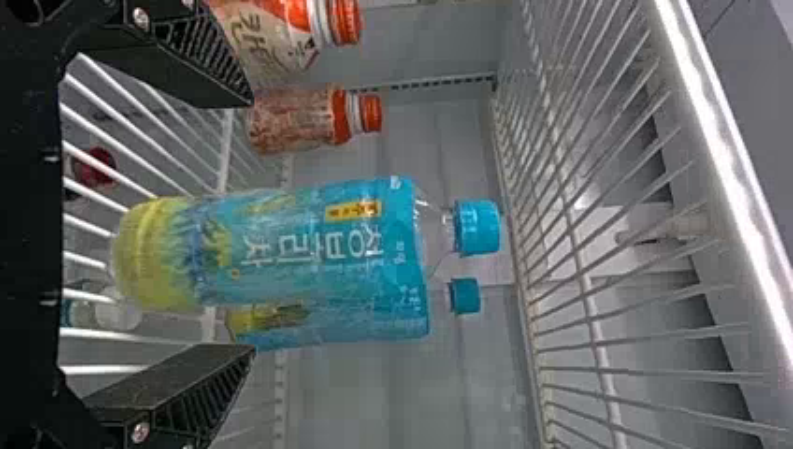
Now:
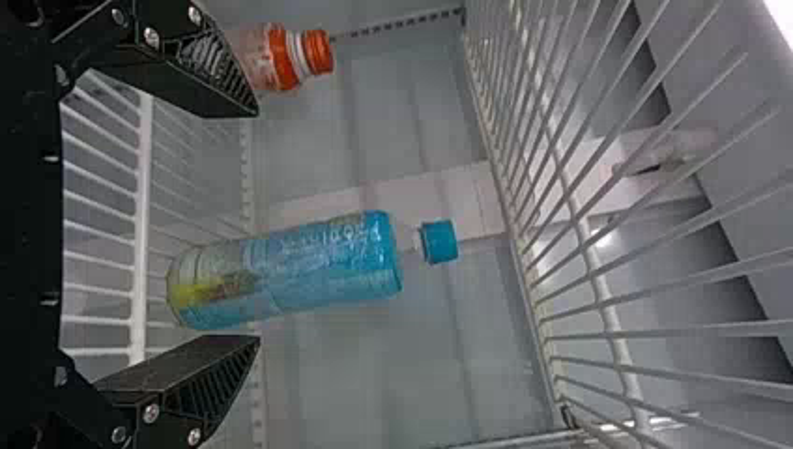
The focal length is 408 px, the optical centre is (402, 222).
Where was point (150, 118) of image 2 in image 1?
[227, 162]
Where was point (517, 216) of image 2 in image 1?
[528, 272]
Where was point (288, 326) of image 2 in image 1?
[310, 348]
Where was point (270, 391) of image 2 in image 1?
[287, 407]
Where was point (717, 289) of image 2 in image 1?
[699, 355]
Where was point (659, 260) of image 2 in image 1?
[649, 324]
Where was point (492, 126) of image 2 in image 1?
[512, 184]
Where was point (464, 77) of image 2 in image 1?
[490, 137]
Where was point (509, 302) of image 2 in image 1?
[513, 347]
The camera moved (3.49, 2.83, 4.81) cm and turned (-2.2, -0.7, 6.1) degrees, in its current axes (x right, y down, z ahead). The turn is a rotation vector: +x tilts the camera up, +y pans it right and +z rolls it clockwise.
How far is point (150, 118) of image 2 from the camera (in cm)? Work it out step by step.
Same point in image 1: (227, 162)
Lens distortion: small
Without the rotation = (227, 162) rotated by (2.2, 0.7, -6.1) degrees = (226, 165)
Disparity in x = 226 - 150 = 76 px
Pixels from centre = 226 - 402 = -176 px
Depth = (focal length * move right - pixels from centre * move ahead) / disparity = (408 * 3.49 - (-176) * 4.81) / 76 = (1423.92 - (-846.56)) / 76 = 2270.48 / 76 = 29.9 cm
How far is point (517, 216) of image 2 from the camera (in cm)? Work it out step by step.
Same point in image 1: (528, 272)
Lens distortion: small
Without the rotation = (528, 272) rotated by (2.2, 0.7, -6.1) degrees = (537, 242)
Disparity in y = 242 - 216 = 26 px
Pixels from centre = 242 - 222 = 20 px
Depth = (focal length * move down - pixels from centre * move ahead) / disparity = (408 * 2.83 - 20 * 4.81) / 26 = (1154.64 - 96.2) / 26 = 1058.44 / 26 = 40.7 cm
